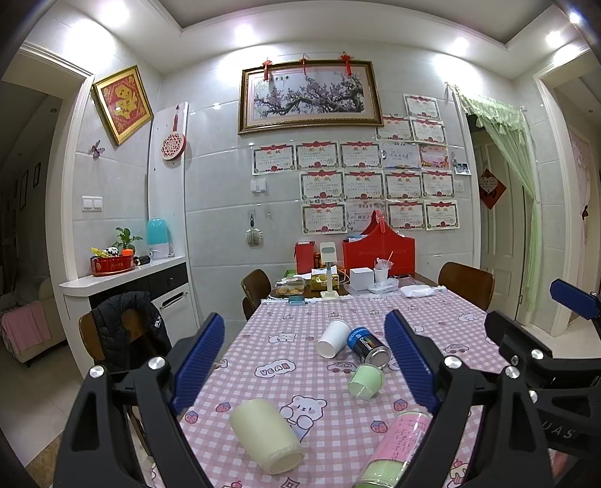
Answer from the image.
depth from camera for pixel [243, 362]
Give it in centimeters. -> About 50.6 cm
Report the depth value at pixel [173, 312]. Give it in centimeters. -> About 129.5 cm
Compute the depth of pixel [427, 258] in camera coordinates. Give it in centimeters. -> About 142.6 cm
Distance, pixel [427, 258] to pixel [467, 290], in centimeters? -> About 55.8 cm
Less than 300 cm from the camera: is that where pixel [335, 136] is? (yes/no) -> Yes
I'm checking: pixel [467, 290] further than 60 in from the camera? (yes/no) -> No
